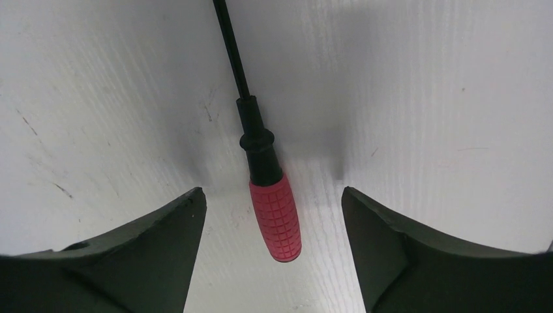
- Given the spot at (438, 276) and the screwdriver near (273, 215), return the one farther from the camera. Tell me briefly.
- The more distant is the screwdriver near (273, 215).
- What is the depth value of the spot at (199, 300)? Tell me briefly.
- Its depth is about 22.4 centimetres.
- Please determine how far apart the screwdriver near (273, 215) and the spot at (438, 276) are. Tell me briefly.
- About 8.9 centimetres, straight-line.
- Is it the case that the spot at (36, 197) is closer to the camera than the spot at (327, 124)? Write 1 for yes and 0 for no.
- 0
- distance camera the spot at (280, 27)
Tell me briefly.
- It's roughly 11.1 centimetres from the lens.
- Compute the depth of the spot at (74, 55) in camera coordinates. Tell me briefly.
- Roughly 11.6 centimetres.
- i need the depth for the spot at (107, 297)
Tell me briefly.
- About 6.4 centimetres from the camera.
